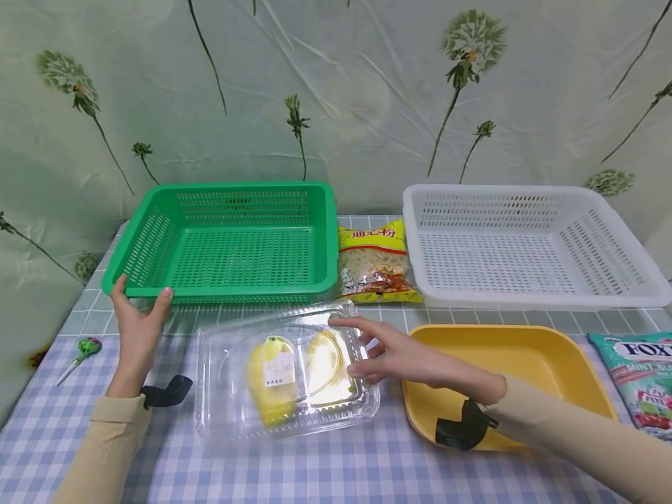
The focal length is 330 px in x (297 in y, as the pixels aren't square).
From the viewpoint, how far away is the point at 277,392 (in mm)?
400

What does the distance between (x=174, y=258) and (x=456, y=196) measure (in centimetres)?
55.1

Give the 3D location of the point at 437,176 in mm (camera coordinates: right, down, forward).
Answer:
(198, -164, 650)

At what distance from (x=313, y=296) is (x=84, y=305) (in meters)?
0.400

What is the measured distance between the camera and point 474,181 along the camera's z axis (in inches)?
25.37

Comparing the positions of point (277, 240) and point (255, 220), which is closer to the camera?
point (277, 240)

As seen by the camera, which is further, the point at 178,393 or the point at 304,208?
the point at 304,208

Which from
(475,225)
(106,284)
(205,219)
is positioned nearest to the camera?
(106,284)

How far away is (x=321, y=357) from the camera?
455 mm

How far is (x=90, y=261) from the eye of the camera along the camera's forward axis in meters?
0.623

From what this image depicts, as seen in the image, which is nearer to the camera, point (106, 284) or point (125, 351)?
point (125, 351)

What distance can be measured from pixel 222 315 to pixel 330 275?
21.0cm

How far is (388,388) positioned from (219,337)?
27.6 cm

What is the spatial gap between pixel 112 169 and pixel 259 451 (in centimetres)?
61.4

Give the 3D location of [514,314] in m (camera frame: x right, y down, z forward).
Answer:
(0.295, 0.115, 0.558)

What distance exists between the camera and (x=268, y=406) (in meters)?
0.404

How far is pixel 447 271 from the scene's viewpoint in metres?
0.607

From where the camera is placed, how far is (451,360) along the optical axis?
1.108 ft

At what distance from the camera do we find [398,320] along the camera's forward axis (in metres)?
0.556

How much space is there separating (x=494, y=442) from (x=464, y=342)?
132mm

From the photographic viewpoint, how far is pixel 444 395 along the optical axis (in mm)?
464

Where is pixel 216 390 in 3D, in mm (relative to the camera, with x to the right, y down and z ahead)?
(-172, 222, 464)

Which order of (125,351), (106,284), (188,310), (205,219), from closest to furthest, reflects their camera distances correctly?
(125,351)
(106,284)
(188,310)
(205,219)
